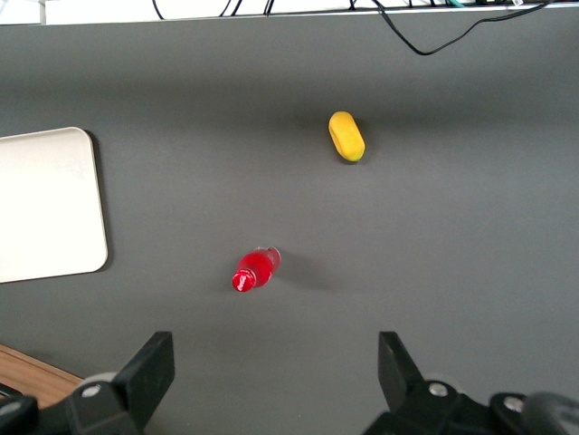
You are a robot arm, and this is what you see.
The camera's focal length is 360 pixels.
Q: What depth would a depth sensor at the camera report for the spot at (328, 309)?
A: 63.9 cm
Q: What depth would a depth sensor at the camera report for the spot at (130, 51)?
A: 64.9 cm
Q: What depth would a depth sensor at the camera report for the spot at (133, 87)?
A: 65.2 cm
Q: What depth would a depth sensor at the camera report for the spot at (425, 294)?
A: 62.5 cm
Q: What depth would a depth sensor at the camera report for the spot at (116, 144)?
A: 65.9 cm
